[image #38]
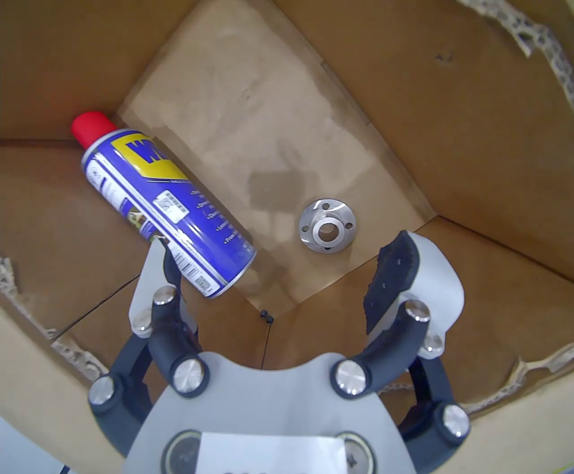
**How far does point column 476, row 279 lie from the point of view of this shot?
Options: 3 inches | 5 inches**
5 inches

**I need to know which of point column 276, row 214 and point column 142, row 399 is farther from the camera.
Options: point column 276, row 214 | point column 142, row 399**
point column 276, row 214

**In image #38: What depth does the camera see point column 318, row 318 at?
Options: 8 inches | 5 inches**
8 inches

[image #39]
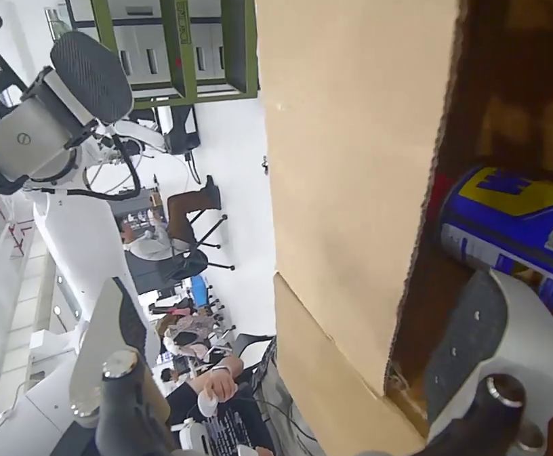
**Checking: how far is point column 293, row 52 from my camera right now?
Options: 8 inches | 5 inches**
5 inches

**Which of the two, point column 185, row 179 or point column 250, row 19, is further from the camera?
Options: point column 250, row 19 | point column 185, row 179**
point column 185, row 179

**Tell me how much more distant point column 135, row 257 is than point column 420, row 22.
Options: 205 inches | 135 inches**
135 inches

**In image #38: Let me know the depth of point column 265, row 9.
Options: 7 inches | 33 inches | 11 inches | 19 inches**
7 inches

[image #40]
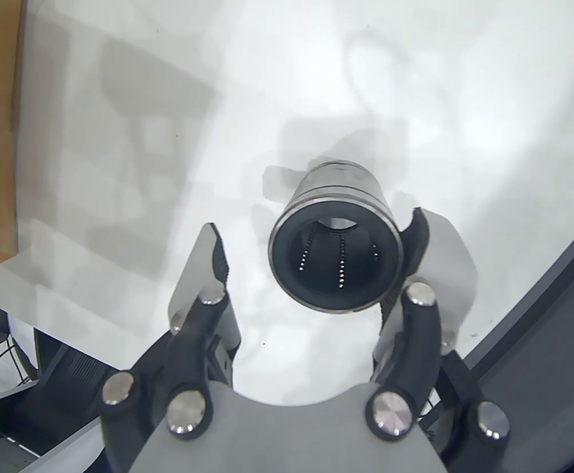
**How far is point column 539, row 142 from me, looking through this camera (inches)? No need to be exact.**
5 inches.

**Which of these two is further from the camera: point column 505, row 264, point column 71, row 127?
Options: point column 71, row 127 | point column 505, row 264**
point column 71, row 127

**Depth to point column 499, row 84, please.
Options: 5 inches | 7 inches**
5 inches

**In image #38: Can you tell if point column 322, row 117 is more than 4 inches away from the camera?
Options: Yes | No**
Yes

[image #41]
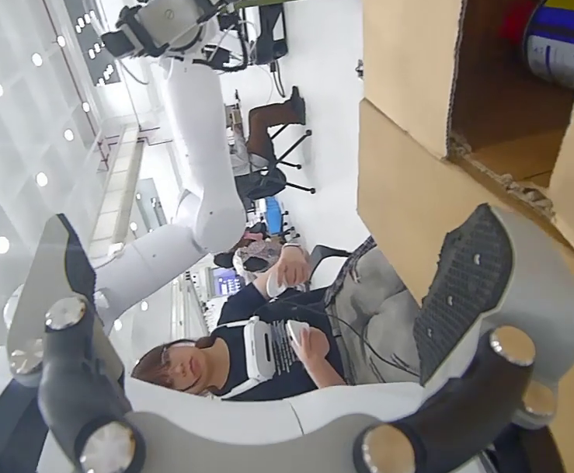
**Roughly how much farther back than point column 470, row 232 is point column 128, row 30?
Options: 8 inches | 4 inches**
8 inches

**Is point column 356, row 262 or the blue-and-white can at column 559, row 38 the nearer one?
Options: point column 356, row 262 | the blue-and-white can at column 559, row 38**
the blue-and-white can at column 559, row 38

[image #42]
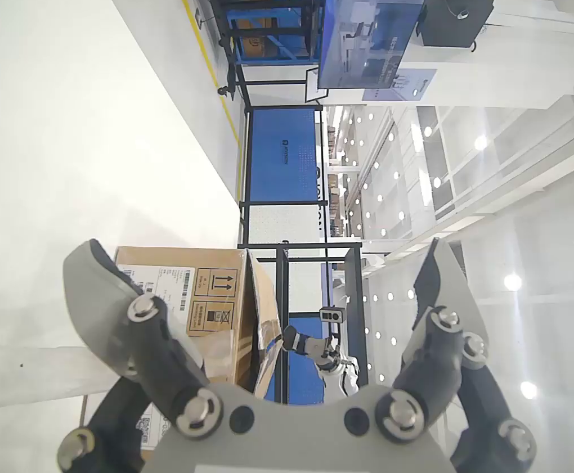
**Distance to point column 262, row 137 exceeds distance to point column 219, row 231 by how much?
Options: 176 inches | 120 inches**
120 inches

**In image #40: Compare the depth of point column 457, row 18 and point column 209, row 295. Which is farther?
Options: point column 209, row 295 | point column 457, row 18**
point column 457, row 18

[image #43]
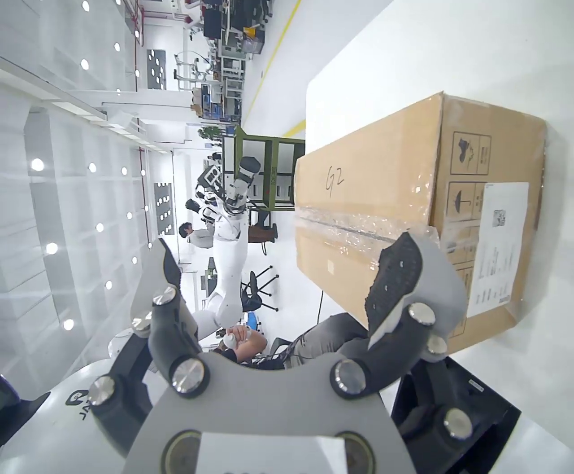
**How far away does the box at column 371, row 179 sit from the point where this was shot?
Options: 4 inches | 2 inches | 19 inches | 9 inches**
9 inches

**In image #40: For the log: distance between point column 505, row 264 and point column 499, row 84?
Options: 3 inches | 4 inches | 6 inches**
4 inches

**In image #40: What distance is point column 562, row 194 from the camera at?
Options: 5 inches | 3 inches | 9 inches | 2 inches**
5 inches

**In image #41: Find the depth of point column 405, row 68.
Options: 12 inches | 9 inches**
9 inches

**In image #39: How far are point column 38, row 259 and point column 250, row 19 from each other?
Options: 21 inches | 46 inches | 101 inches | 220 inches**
220 inches

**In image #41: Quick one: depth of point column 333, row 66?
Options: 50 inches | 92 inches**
92 inches

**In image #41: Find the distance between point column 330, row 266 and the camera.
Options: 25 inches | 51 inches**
51 inches

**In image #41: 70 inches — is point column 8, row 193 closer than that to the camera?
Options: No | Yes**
No

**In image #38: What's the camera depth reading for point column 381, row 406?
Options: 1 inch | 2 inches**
2 inches

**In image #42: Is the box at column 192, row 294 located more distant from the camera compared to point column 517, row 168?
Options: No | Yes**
No

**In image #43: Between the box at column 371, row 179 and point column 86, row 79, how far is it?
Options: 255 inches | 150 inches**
255 inches

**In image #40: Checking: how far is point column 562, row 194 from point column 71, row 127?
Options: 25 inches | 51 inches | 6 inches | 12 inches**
12 inches

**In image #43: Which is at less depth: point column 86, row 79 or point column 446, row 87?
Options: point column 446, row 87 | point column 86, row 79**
point column 446, row 87

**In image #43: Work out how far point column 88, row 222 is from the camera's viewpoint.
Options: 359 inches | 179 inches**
179 inches

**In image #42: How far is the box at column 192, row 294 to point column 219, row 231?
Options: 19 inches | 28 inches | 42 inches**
19 inches

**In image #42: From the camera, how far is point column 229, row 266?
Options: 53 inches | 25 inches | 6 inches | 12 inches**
12 inches

